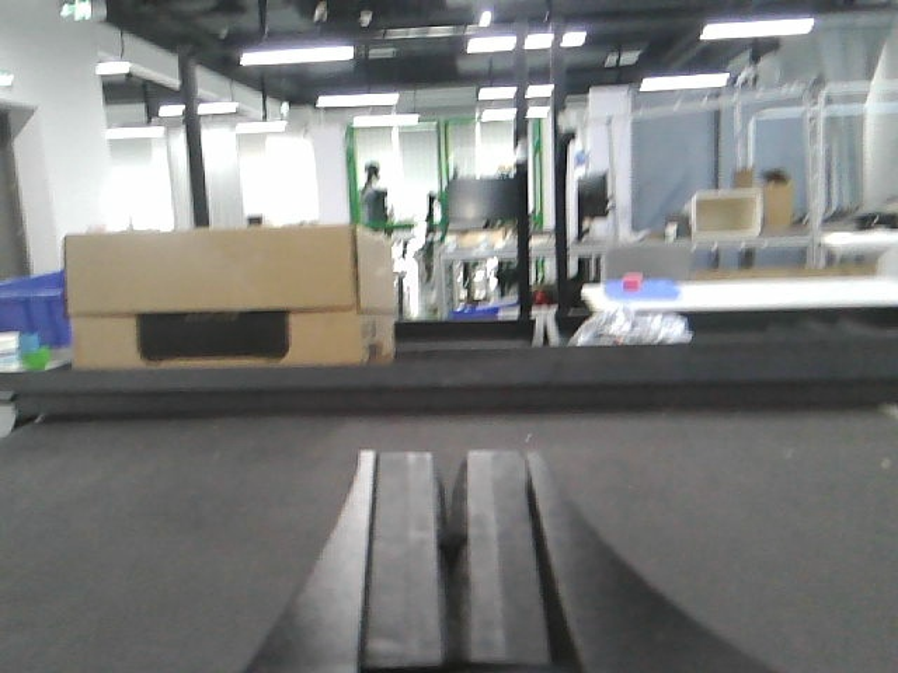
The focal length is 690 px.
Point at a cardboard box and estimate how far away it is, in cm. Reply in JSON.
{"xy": [291, 295], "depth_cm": 106.8}
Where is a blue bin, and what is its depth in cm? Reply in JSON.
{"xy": [32, 302], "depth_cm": 169.7}
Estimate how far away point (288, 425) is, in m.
1.017
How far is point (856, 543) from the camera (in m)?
0.604
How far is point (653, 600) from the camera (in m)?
0.079
